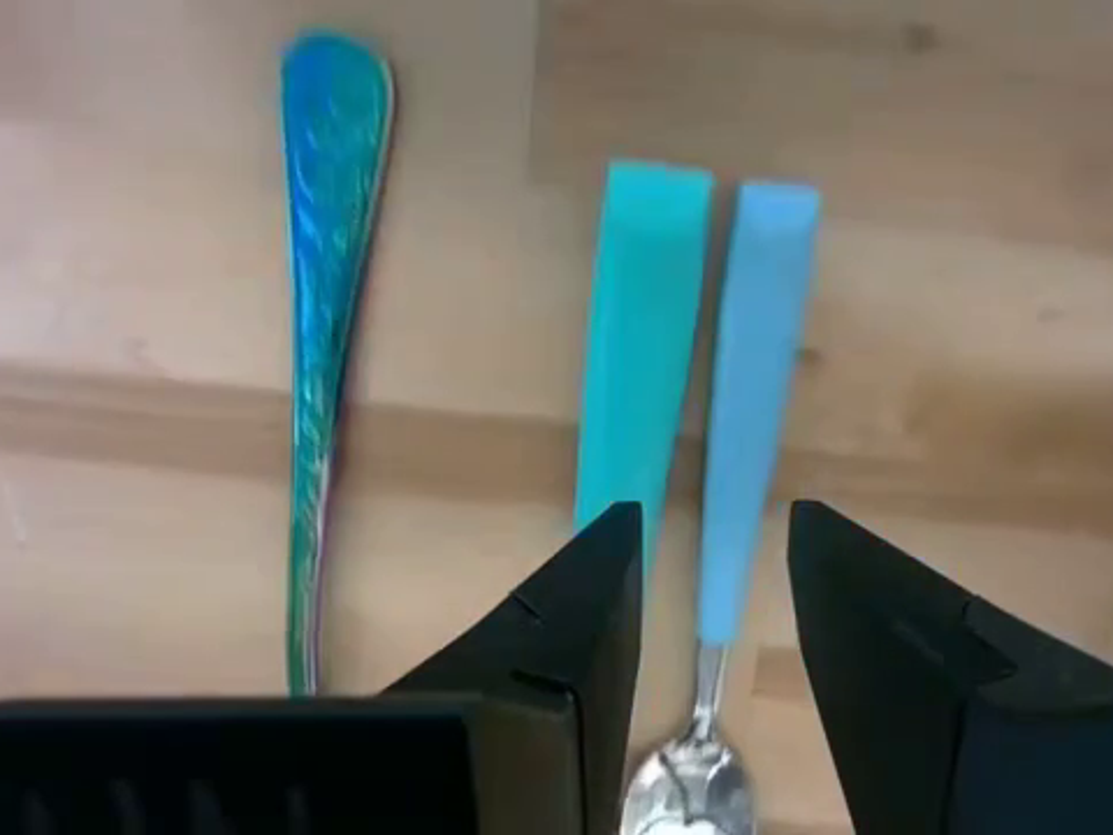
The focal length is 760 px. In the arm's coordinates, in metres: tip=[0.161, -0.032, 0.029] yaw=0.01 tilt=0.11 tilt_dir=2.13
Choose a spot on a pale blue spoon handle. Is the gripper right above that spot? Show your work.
Pale blue spoon handle: pixel (740, 397)
Going straight down, the gripper lands at: (731, 463)
Offset right in the picture ≈ 0.001 m
Offset up in the picture ≈ 0.013 m
Picture right, in the arm's axes = (cos(yaw), sin(yaw)) = (cos(0.01), sin(0.01)) = (1.000, 0.010)
Picture up, in the arm's axes = (-sin(yaw), cos(yaw)) = (-0.010, 1.000)
Move = offset right × picture right + offset up × picture up = 0.001 × (1.000, 0.010) + 0.013 × (-0.010, 1.000) = (0.001, 0.013) m
Goal = tip + move = (0.161, -0.032) + (0.001, 0.013) = (0.162, -0.019) m
Length of the move = √(0.001² + 0.013²) = 0.013 m
Lined up (within 0.02 m)? 0.013 < 0.02, so yes
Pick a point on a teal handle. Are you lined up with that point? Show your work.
Teal handle: pixel (648, 349)
Going straight down, the gripper lands at: (731, 463)
Offset right in the picture ≈ -0.016 m
Offset up in the picture ≈ 0.022 m
Picture right, in the arm's axes = (cos(yaw), sin(yaw)) = (cos(0.01), sin(0.01)) = (1.000, 0.010)
Picture up, in the arm's axes = (-sin(yaw), cos(yaw)) = (-0.010, 1.000)
Move = offset right × picture right + offset up × picture up = -0.016 × (1.000, 0.010) + 0.022 × (-0.010, 1.000) = (-0.016, 0.022) m
Goal = tip + move = (0.161, -0.032) + (-0.016, 0.022) = (0.145, -0.010) m
Length of the move = √((-0.016)² + 0.022²) = 0.027 m
Lined up (within 0.02 m)? 0.027 ≥ 0.02, so no
